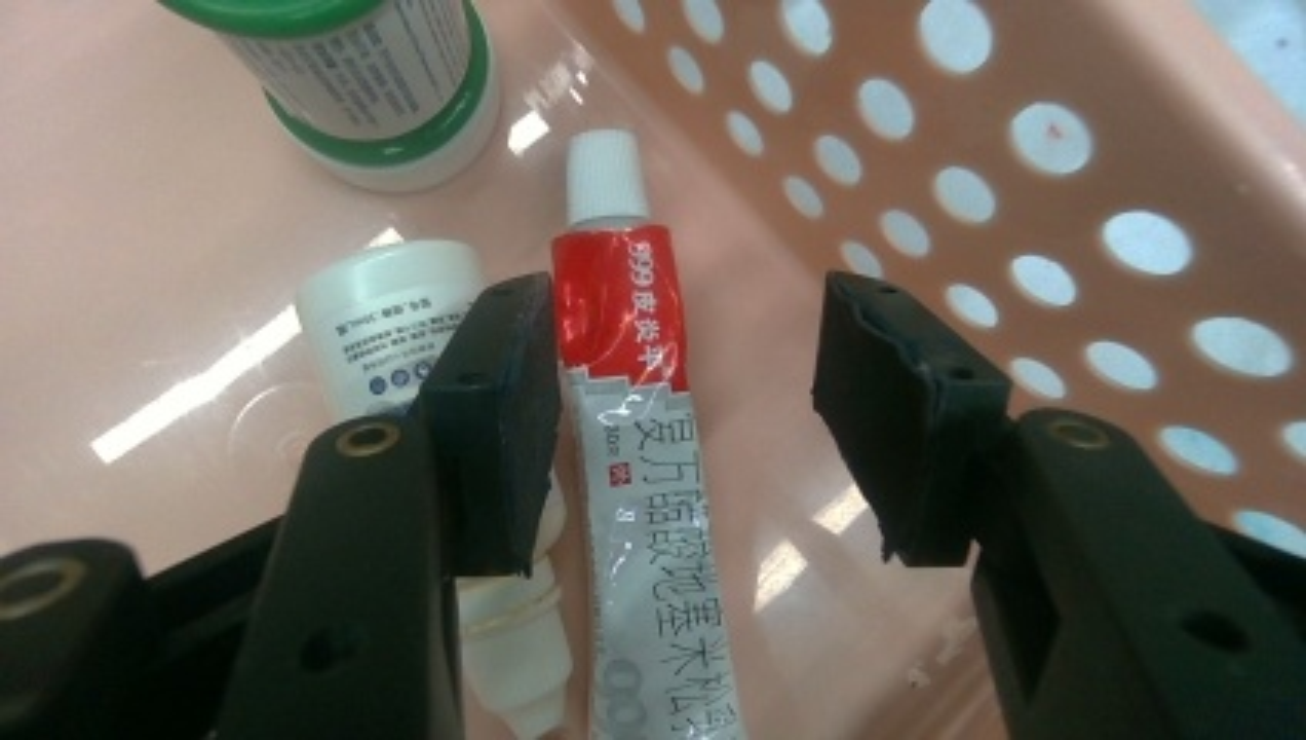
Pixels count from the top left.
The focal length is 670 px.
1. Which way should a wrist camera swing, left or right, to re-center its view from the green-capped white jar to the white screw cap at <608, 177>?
right
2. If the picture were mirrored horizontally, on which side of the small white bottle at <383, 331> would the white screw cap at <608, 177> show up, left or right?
left
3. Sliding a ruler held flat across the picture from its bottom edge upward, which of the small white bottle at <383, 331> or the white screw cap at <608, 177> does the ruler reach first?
the small white bottle
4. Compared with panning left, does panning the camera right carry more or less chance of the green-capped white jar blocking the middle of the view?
less
